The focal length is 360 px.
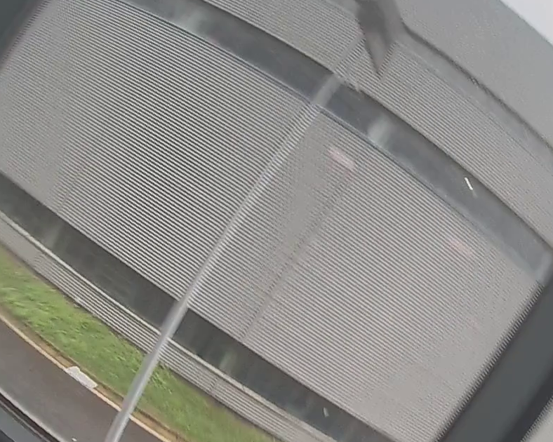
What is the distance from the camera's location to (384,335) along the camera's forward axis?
0.683m

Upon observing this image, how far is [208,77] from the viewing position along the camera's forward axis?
0.780m

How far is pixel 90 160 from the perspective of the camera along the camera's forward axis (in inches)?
31.30

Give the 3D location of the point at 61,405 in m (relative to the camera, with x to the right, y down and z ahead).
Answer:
(-0.538, 0.397, 0.755)

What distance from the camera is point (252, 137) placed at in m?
0.754

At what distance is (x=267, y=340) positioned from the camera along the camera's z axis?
2.326 feet

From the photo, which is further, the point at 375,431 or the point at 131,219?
the point at 131,219

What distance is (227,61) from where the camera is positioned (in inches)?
30.71

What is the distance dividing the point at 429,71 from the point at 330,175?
12.46 inches

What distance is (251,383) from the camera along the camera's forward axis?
70.4cm

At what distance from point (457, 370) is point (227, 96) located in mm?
751

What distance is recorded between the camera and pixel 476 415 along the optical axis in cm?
59.1

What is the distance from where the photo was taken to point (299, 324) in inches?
27.75

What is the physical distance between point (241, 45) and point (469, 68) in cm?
48.4

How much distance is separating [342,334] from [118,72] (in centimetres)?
74.9

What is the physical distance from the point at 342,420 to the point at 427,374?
209 millimetres

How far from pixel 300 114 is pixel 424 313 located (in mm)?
476

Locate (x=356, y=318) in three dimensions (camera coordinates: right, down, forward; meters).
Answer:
(0.156, 0.192, 0.693)

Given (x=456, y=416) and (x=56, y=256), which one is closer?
(x=456, y=416)

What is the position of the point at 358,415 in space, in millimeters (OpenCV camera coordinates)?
(164, 403, 671)
